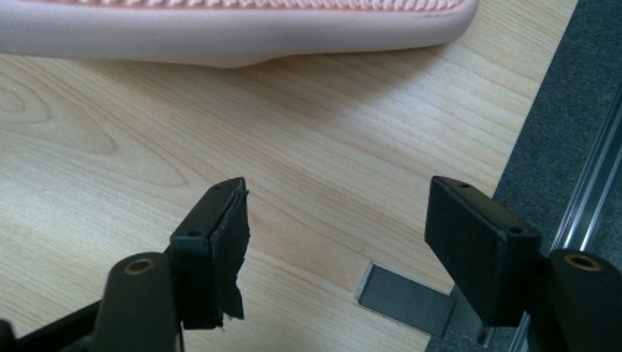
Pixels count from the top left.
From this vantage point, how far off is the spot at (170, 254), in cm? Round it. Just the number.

7

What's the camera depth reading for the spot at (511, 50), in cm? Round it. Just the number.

17

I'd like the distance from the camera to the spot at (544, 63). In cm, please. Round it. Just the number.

17

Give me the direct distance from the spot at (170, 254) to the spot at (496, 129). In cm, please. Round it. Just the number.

16

